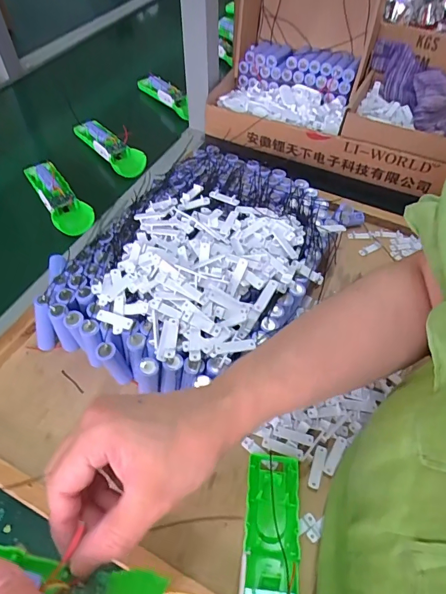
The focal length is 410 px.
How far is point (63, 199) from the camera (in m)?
0.585
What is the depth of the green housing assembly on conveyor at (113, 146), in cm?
68.2
